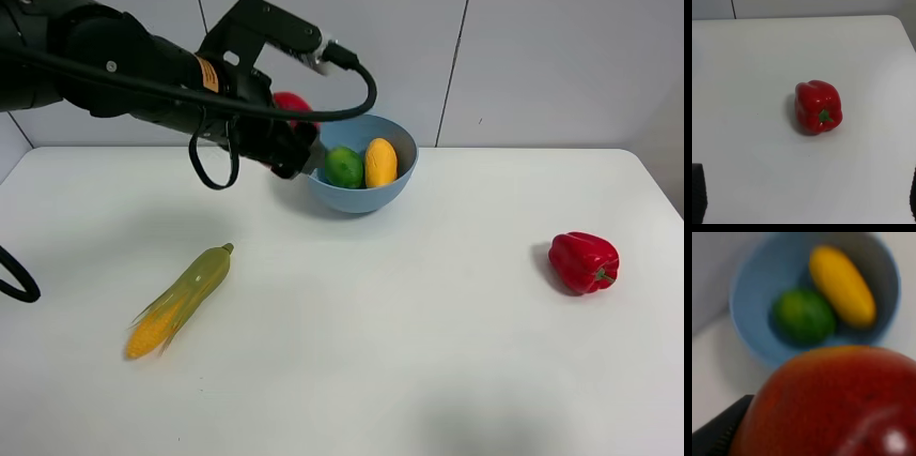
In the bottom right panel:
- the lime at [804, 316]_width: 0.07 m
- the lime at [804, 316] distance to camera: 0.34 m
